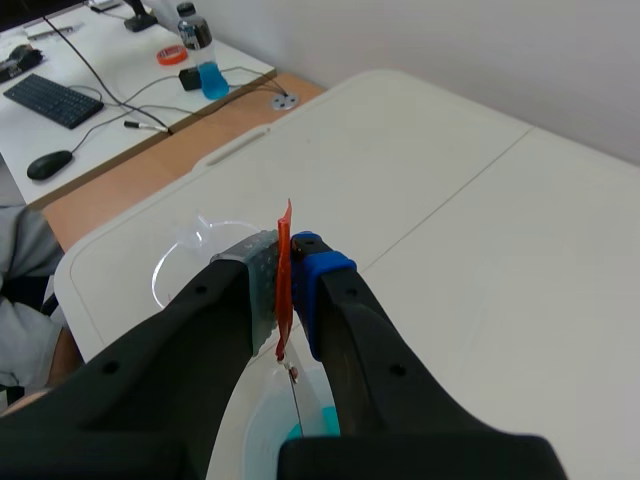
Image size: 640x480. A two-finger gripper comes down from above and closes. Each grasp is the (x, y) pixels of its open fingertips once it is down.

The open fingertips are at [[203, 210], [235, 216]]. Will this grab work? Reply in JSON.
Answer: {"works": false, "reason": "misses"}

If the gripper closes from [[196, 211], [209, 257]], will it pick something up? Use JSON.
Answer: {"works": true}

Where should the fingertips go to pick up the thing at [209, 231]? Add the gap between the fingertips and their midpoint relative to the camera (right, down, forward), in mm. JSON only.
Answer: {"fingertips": [[188, 232], [222, 238]], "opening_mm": 43, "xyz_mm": [-133, -2, 432]}

